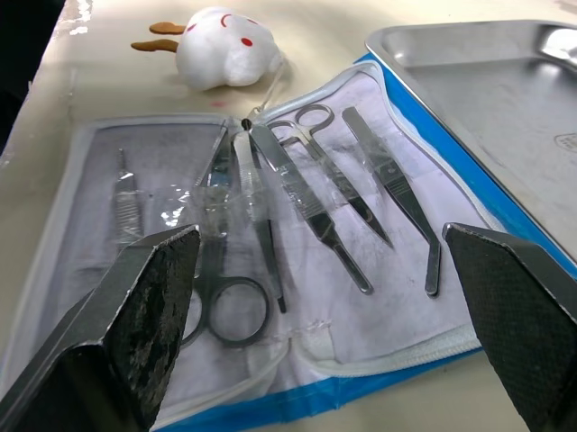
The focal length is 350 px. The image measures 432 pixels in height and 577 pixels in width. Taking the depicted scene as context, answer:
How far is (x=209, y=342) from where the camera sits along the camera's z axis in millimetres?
115

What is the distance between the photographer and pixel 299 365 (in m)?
0.110

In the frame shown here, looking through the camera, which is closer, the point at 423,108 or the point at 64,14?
the point at 423,108

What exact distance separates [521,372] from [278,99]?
19.9 cm

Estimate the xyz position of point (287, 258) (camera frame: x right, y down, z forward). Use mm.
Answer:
(-1, 18, 138)

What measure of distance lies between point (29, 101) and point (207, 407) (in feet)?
0.758

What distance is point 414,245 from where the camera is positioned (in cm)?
14.3

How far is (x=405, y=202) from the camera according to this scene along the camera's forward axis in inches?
6.25

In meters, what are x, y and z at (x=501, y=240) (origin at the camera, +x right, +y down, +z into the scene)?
(0.045, 0.006, 0.076)

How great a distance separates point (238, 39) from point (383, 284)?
7.07 inches

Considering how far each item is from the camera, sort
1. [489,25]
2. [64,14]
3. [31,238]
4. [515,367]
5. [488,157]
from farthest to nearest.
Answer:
[64,14], [489,25], [488,157], [31,238], [515,367]

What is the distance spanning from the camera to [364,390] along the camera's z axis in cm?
10.7

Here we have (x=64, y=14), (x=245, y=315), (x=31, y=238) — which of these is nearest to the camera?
(x=245, y=315)

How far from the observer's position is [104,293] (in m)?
0.061

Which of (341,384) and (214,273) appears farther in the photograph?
(214,273)

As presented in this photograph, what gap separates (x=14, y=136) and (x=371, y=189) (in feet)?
0.651

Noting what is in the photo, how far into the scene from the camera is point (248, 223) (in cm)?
15.1

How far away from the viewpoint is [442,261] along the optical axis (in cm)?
13.6

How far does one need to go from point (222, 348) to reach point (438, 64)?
27.3 cm

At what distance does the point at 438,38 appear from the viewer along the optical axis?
0.932 feet

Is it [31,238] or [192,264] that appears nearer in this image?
[192,264]

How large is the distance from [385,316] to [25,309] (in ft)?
0.406

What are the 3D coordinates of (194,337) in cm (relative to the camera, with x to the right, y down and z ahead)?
(-3.1, 4.2, 11.6)
